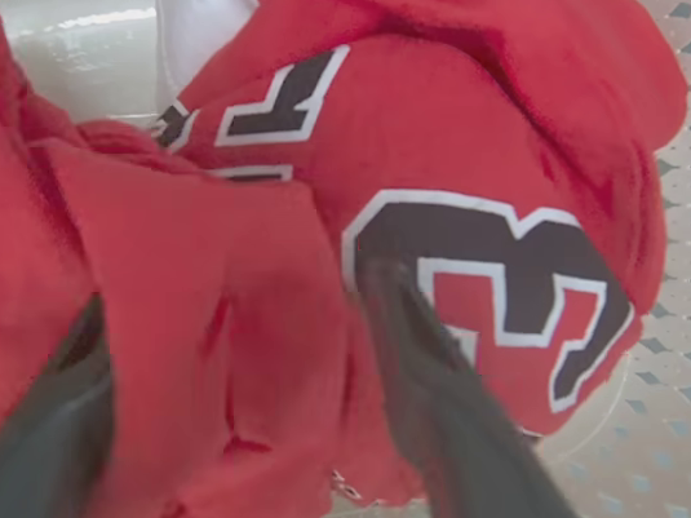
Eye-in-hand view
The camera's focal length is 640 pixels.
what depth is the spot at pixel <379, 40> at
0.164 m
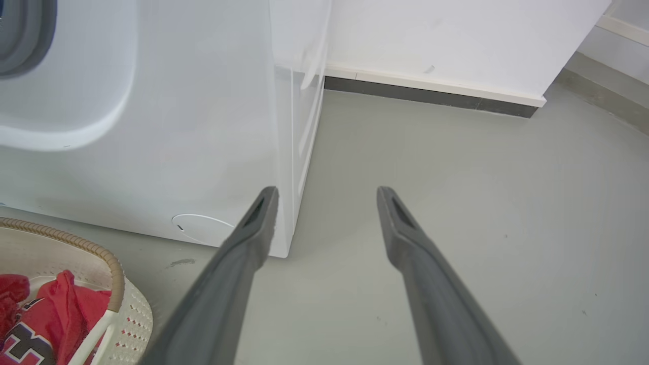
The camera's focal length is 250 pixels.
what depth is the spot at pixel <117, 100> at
0.214 m
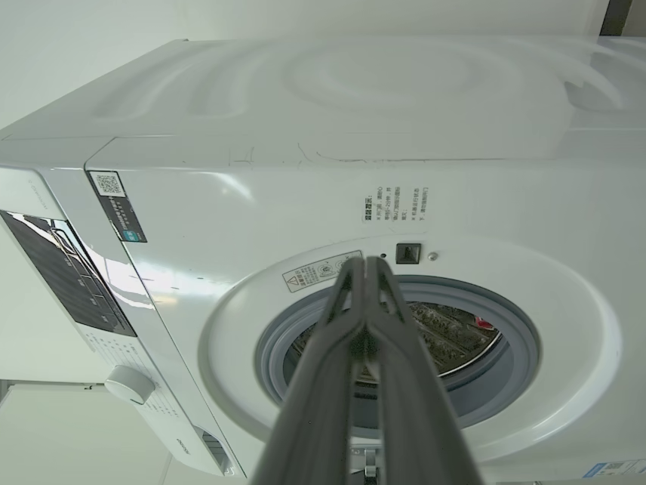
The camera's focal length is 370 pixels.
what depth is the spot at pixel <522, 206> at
0.270 m
